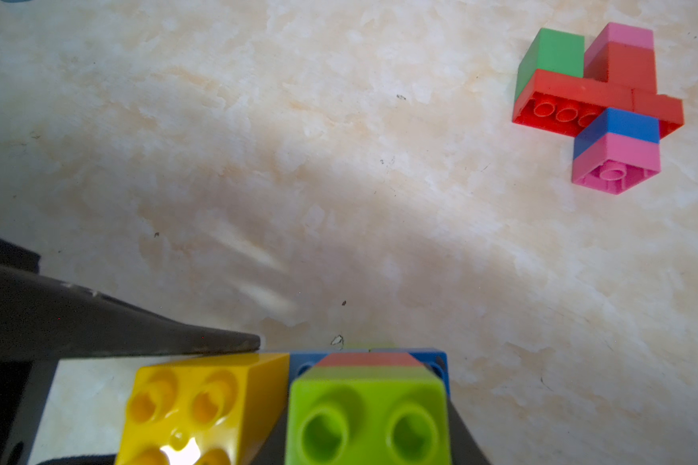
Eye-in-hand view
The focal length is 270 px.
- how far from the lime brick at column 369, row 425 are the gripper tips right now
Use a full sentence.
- The gap from the gripper tips to the lime brick at column 369, row 425 is around 0.048 metres.
